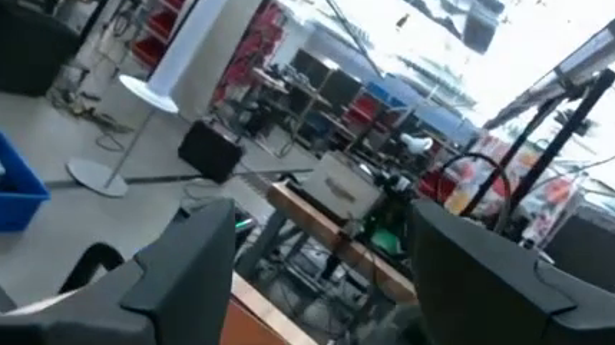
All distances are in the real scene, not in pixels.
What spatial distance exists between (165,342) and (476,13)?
536.5cm

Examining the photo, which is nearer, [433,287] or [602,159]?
[433,287]

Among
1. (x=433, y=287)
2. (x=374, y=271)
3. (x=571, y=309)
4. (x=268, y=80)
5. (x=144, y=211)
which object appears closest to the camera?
(x=571, y=309)

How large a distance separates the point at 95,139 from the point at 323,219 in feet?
7.56

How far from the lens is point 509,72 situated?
5121mm

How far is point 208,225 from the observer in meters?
0.09

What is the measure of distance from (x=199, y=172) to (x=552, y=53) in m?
3.48

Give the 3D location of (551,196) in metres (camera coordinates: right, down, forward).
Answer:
(2.247, 0.219, 4.419)

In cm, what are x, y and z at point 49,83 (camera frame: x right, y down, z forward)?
(-195.9, -67.2, 337.3)

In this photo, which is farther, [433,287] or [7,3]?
[7,3]

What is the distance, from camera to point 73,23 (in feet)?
12.17

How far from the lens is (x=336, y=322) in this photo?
9.611 feet

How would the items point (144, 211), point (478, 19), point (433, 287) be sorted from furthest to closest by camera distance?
point (478, 19), point (144, 211), point (433, 287)

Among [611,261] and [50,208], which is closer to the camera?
[50,208]

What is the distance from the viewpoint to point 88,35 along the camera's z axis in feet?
12.84

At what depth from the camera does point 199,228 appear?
3.45 inches

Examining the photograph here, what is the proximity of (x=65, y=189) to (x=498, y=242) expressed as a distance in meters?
2.83

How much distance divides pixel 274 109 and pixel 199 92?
1074mm

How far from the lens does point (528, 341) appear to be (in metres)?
0.07

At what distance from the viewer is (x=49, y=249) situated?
2.04 m

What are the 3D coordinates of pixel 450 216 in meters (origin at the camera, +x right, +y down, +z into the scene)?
(0.029, 0.009, 0.097)

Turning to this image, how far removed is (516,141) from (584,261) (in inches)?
123.79

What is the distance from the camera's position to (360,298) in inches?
124.90
